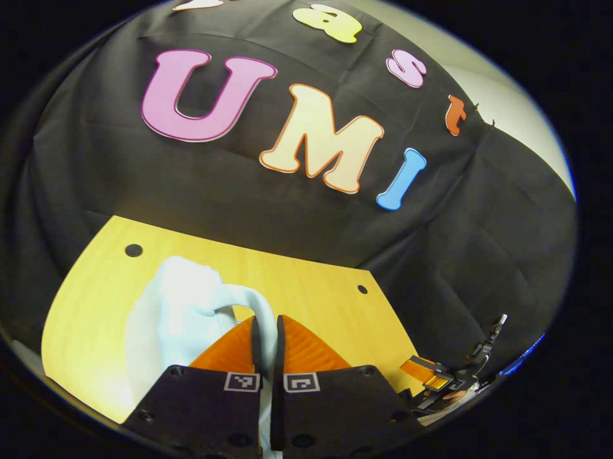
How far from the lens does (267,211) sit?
0.65 meters

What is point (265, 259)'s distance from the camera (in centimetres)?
70.0

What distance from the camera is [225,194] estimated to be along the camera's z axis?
0.57m

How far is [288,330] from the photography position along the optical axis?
0.12 m

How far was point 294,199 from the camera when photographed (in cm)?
64.0

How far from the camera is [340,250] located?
0.86m

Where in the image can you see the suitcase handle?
[255, 306]

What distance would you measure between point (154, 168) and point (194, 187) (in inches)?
5.63

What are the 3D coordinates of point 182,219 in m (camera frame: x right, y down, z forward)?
(-0.403, -0.039, 0.579)

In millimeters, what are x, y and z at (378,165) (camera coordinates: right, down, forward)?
(256, -246, 642)

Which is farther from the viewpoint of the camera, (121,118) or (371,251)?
(371,251)

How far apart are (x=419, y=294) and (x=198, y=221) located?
3.857 ft

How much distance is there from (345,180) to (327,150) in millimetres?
130

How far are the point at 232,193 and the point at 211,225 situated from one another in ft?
0.51

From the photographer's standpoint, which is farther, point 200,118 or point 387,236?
point 387,236

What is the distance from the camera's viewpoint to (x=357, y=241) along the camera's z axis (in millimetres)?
853

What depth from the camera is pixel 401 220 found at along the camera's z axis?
32.90 inches
